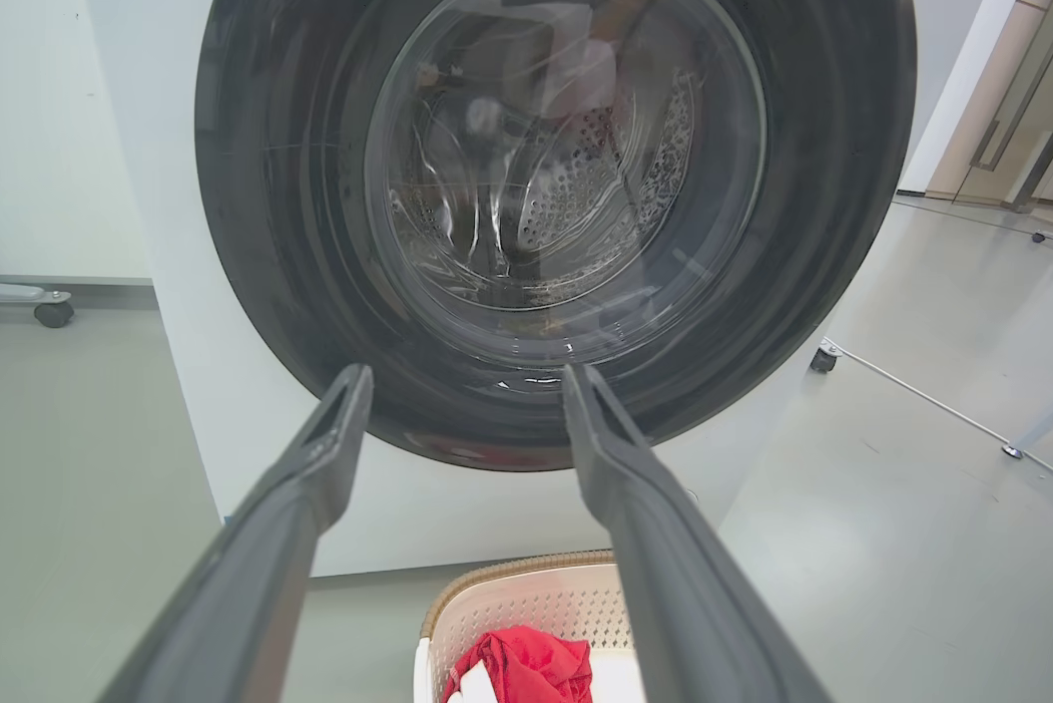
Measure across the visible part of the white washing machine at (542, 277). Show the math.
True size: about 55.4 cm
Edge pixels: (154, 277), (850, 277)
Size in pixels = 850 - 154 = 696 px
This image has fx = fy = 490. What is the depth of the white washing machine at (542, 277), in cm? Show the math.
Depth = focal length * true size / size in pixels = 490 * 55.4 / 696 = 39.0 cm
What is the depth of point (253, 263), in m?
0.331
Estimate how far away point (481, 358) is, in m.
0.425
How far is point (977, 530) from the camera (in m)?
0.798
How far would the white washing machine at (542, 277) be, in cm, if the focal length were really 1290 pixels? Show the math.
Depth = focal length * true size / size in pixels = 1290 * 55.4 / 696 = 102.7 cm
